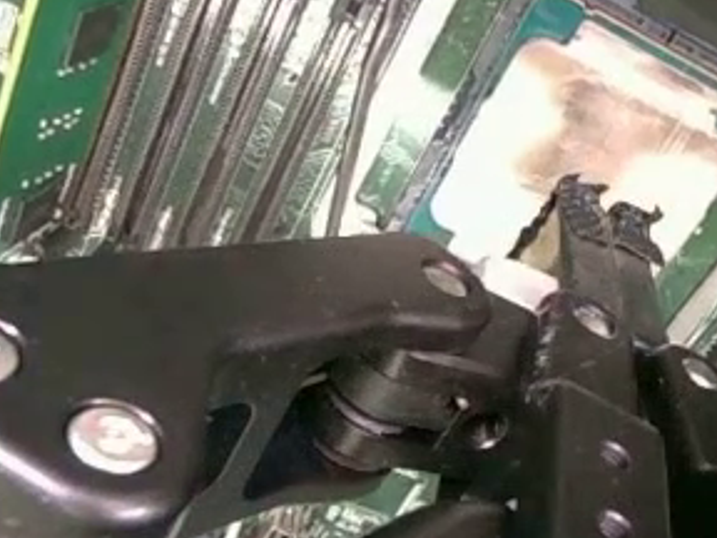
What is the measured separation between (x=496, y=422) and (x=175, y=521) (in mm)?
46

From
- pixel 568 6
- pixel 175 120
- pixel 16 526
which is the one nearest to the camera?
pixel 16 526

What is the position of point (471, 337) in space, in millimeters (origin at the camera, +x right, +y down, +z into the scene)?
(13, 8, 110)

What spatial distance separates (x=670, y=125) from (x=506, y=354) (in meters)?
0.07

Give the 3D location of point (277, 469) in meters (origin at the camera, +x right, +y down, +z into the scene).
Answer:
(-0.008, 0.021, 0.105)

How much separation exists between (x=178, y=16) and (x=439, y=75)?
0.142 ft

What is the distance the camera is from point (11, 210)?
0.17 metres

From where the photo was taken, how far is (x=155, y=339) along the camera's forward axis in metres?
0.08

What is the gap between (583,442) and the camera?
8.9cm

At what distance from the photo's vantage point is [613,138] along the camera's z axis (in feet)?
0.53

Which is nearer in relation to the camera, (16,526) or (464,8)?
(16,526)

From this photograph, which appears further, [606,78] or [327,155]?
[327,155]

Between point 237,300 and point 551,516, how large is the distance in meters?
0.04

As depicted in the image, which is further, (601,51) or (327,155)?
(327,155)

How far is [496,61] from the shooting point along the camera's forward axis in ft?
0.53

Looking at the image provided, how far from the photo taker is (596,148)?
0.535 feet

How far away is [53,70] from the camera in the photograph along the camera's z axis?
152 millimetres

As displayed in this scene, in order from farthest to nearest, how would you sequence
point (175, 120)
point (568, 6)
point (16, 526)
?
point (175, 120) → point (568, 6) → point (16, 526)

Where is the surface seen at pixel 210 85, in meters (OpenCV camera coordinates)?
(-0.024, -0.031, 0.174)

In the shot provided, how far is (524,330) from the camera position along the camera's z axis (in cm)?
12.1

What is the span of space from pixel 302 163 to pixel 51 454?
117mm

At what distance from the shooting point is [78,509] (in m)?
0.07
